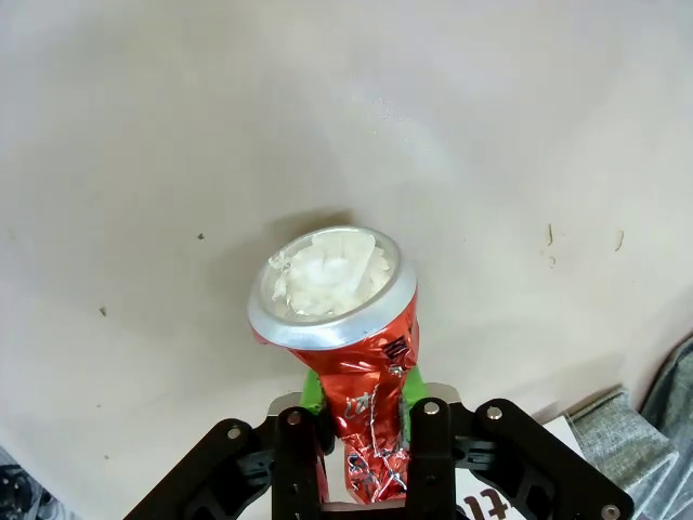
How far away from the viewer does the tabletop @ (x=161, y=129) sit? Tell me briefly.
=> 11.0cm.
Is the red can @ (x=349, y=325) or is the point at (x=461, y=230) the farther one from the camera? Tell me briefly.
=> The point at (x=461, y=230) is the farther one.
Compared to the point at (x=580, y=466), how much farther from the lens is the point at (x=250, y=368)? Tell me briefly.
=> My estimate is 8.4cm.
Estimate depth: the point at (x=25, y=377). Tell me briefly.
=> Roughly 13.4cm from the viewpoint.
